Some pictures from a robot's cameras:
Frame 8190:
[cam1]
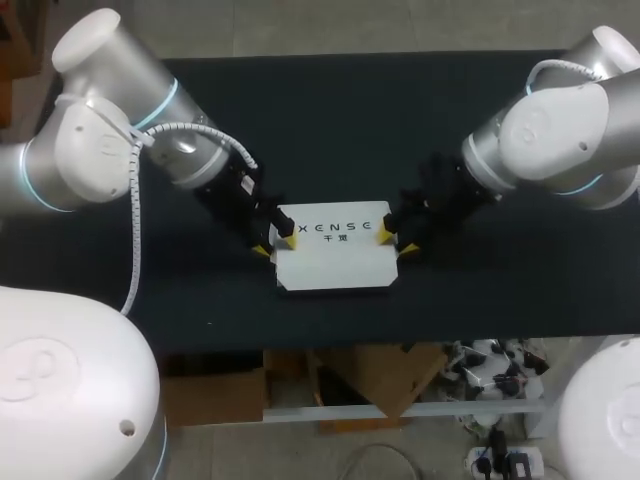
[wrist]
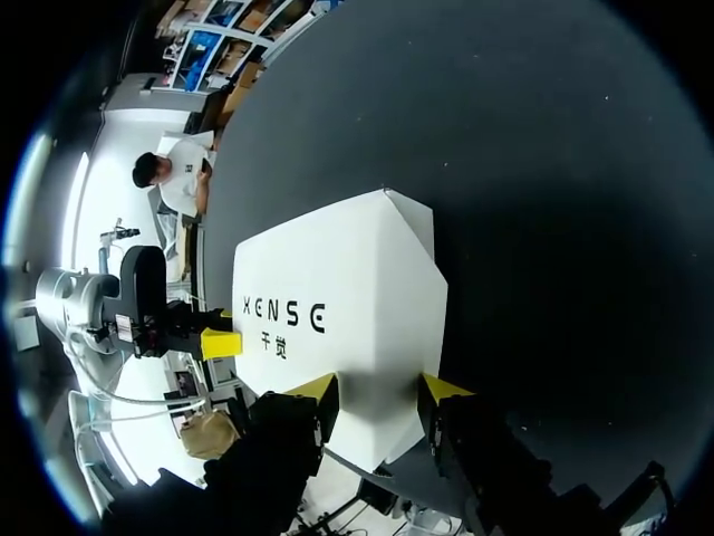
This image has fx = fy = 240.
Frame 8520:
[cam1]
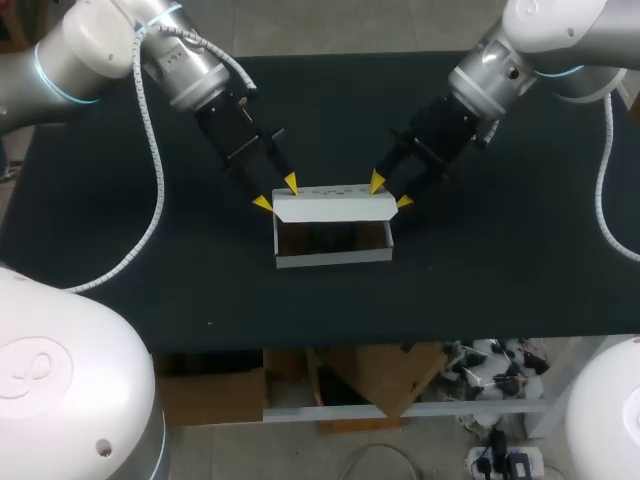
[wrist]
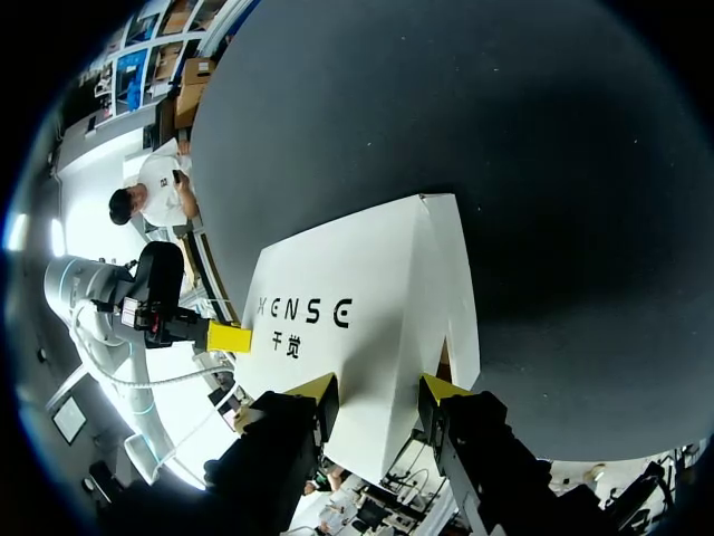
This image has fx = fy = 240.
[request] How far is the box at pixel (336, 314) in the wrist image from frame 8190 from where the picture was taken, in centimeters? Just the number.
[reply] 11.3
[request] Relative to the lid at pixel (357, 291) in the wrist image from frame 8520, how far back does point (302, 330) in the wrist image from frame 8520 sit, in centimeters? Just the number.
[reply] 2.8
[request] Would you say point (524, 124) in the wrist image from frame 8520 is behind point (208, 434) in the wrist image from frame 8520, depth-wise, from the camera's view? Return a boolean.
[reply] false
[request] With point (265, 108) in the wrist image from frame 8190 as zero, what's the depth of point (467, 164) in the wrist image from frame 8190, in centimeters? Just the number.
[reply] -18.4
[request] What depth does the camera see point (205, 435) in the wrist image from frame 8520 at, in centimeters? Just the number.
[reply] 221.6
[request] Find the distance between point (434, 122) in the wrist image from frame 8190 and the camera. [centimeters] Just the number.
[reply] 11.8
